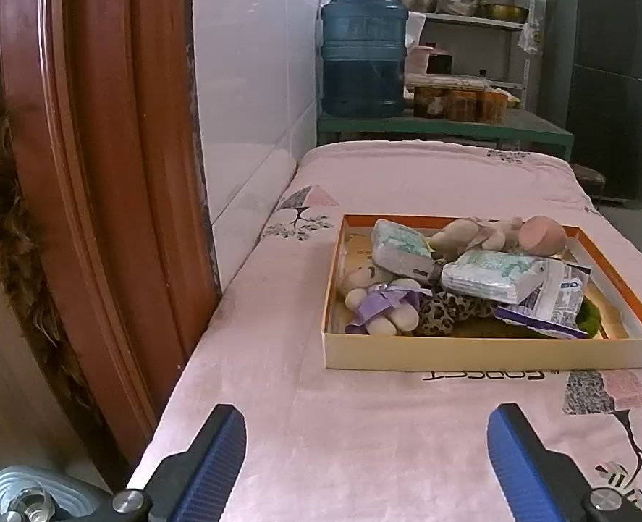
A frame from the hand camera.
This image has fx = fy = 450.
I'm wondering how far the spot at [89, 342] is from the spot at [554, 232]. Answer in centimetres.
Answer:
45.7 cm
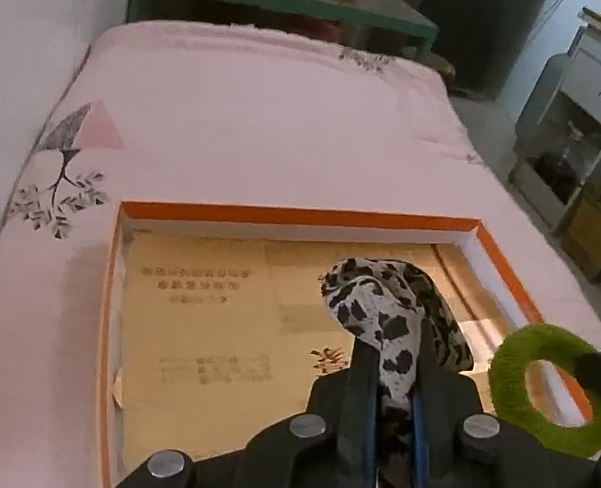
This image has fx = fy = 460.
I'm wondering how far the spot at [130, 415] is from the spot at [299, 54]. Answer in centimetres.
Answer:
56.5 cm
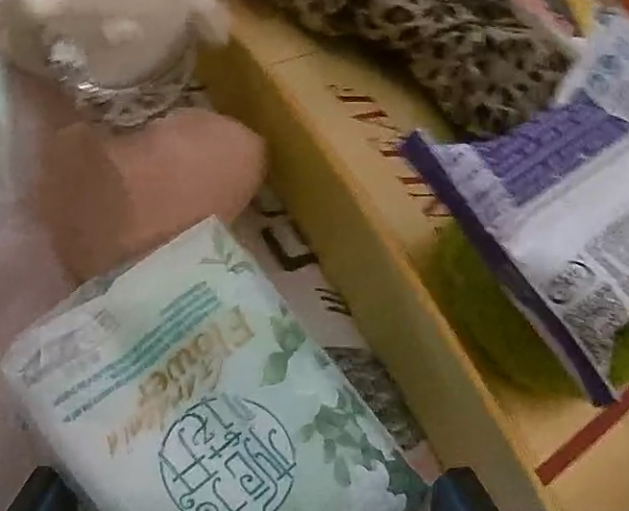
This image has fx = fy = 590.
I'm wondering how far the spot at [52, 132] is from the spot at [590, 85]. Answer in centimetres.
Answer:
14.2 cm
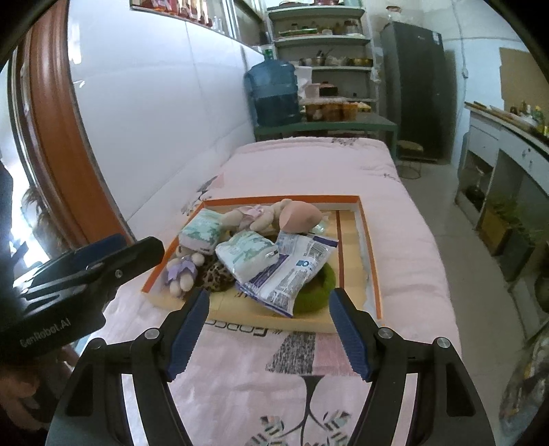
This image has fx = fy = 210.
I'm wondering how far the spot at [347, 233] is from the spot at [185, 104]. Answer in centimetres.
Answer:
54.8 cm
